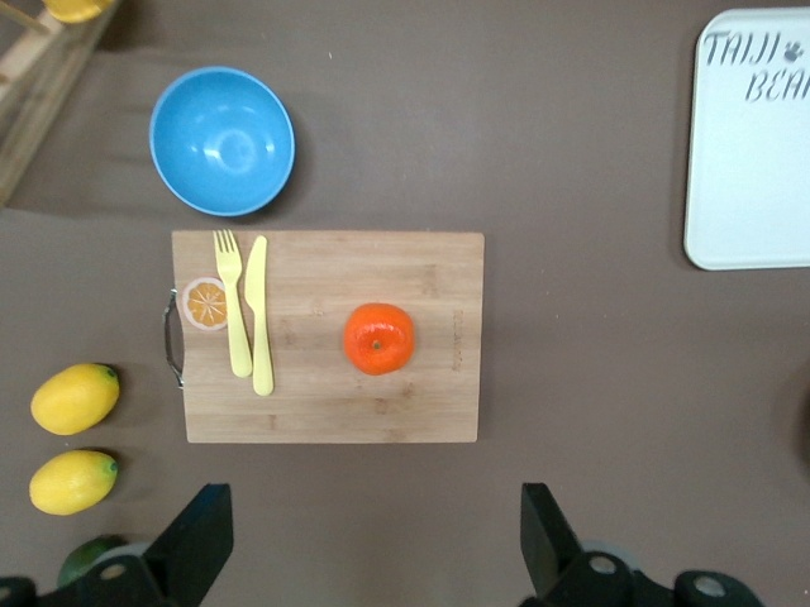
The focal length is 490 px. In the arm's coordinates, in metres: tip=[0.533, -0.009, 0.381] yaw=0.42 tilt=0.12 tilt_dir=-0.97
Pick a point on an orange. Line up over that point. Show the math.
Orange: pixel (377, 331)
Where the gripper would land: (392, 296)
Offset right in the image ~ -0.014 m
Offset up in the image ~ -0.024 m
Image right, in the arm's axes = (cos(yaw), sin(yaw)) = (cos(0.42), sin(0.42)) = (0.913, 0.408)
Image up, in the arm's axes = (-sin(yaw), cos(yaw)) = (-0.408, 0.913)
Move = offset right * image right + offset up * image up = -0.014 * (0.913, 0.408) + (-0.024) * (-0.408, 0.913) = (-0.003, -0.028) m
Goal = tip + move = (0.533, -0.009) + (-0.003, -0.028) = (0.530, -0.037) m
Distance to move = sqrt((-0.003)**2 + (-0.028)**2) = 0.028 m
Lined up before the move (within 0.02 m)? 0.028 >= 0.02, so no
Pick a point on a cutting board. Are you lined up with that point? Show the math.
Cutting board: pixel (322, 272)
Where the gripper would land: (392, 296)
Offset right in the image ~ -0.074 m
Offset up in the image ~ 0.028 m
Image right, in the arm's axes = (cos(yaw), sin(yaw)) = (cos(0.42), sin(0.42)) = (0.913, 0.408)
Image up, in the arm's axes = (-sin(yaw), cos(yaw)) = (-0.408, 0.913)
Move = offset right * image right + offset up * image up = -0.074 * (0.913, 0.408) + 0.028 * (-0.408, 0.913) = (-0.079, -0.005) m
Goal = tip + move = (0.533, -0.009) + (-0.079, -0.005) = (0.454, -0.014) m
Distance to move = sqrt((-0.079)**2 + (-0.005)**2) = 0.079 m
Lined up (within 0.02 m)? 0.079 >= 0.02, so no
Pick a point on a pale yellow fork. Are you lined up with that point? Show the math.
Pale yellow fork: pixel (229, 259)
Where the gripper would land: (392, 296)
Offset right in the image ~ -0.169 m
Offset up in the image ~ 0.045 m
Image right, in the arm's axes = (cos(yaw), sin(yaw)) = (cos(0.42), sin(0.42)) = (0.913, 0.408)
Image up, in the arm's axes = (-sin(yaw), cos(yaw)) = (-0.408, 0.913)
Move = offset right * image right + offset up * image up = -0.169 * (0.913, 0.408) + 0.045 * (-0.408, 0.913) = (-0.173, -0.028) m
Goal = tip + move = (0.533, -0.009) + (-0.173, -0.028) = (0.360, -0.037) m
Distance to move = sqrt((-0.173)**2 + (-0.028)**2) = 0.175 m
Lined up (within 0.02 m)? 0.175 >= 0.02, so no
